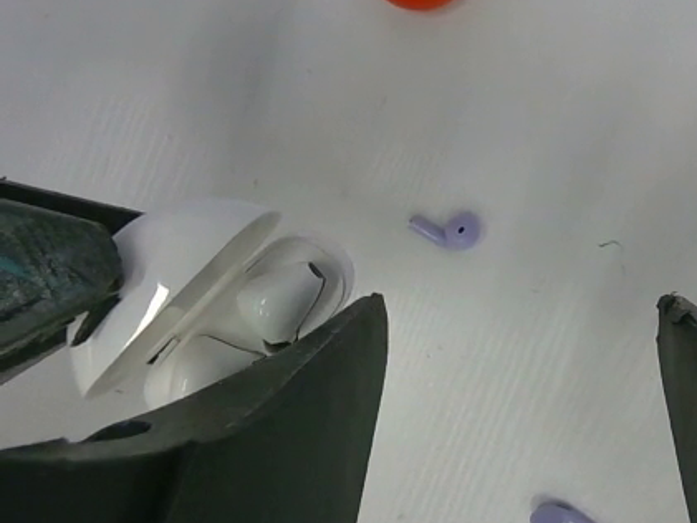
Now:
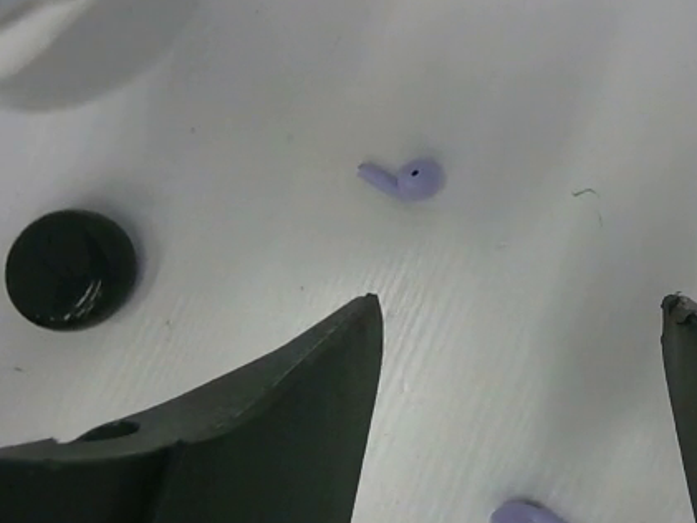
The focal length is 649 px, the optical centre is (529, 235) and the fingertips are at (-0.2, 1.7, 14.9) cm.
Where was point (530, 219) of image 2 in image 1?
[561, 267]
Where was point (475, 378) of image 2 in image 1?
[516, 402]
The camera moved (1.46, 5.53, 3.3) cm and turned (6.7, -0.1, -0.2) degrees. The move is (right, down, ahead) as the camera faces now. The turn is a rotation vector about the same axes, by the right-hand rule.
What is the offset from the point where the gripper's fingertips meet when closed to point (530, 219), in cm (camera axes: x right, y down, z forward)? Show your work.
Match in image 1: (561, 267)
Lens distortion: small
Without the rotation = (561, 267) rotated by (-6.7, 0.1, 0.2) degrees = (562, 344)
Shift in y = 344 - 219 = 125 px
Pixels from centre = 344 - 235 = 109 px
Depth = (focal length * move down - pixels from centre * move ahead) / shift = (649 * 5.53 - 109 * 3.3) / 125 = (3588.97 - 359.7) / 125 = 3229.27 / 125 = 25.8 cm
Right of the camera = (x - centre x) * depth / focal length = (530 - 529) * 25.8 / 649 = 0.0 cm
Down from the camera = (y - centre y) * depth / focal length = (219 - 235) * 25.8 / 649 = -0.6 cm
Offset = (right, down, depth) - fingertips = (0.0, -0.6, 25.8) - (-0.2, 1.7, 14.9) = (0.2, -2.3, 10.9) cm
Between the fingers? no
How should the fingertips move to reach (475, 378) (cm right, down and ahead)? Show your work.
Match in image 1: (516, 402)
Lens distortion: small
Without the rotation = (516, 402) rotated by (-6.7, 0.1, 0.2) degrees = (516, 486)
Shift in y = 486 - 378 = 108 px
Pixels from centre = 486 - 235 = 251 px
Depth = (focal length * move down - pixels from centre * move ahead) / shift = (649 * 5.53 - 251 * 3.3) / 108 = (3588.97 - 828.3) / 108 = 2760.67 / 108 = 25.6 cm
Right of the camera = (x - centre x) * depth / focal length = (475 - 529) * 25.6 / 649 = -2.1 cm
Down from the camera = (y - centre y) * depth / focal length = (378 - 235) * 25.6 / 649 = 5.6 cm
Offset = (right, down, depth) - fingertips = (-2.1, 5.6, 25.6) - (-0.2, 1.7, 14.9) = (-1.9, 3.9, 10.7) cm
Between the fingers? no
